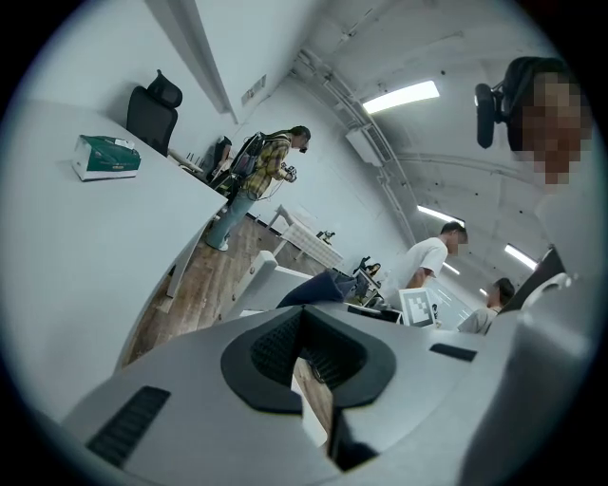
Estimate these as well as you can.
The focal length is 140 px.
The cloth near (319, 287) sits 17 cm from the camera.
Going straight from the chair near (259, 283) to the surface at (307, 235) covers 151 cm.
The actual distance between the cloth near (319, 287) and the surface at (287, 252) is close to 281 cm.
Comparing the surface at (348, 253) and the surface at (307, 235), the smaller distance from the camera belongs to the surface at (307, 235).
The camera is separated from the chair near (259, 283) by 22 cm.
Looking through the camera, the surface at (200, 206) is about 39 cm away.
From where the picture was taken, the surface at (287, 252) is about 295 cm away.
